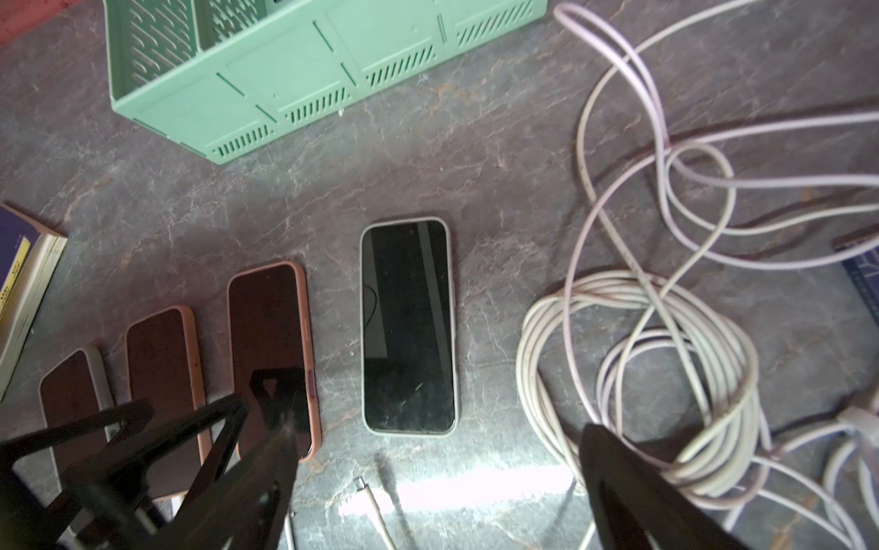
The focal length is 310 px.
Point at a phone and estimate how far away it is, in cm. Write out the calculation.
Position in the image: (407, 293)
Opposite edges: (361, 329), (455, 325)
Apparent size = √((455 - 361)² + (329 - 325)²) = 94 px
True size ≈ 7.6 cm
Distance from the camera = focal length · true size / apparent size = 310 · 7.6 / 94 = 25.1 cm
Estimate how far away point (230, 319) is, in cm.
27.6
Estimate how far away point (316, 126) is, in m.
0.291
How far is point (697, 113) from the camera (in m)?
0.214
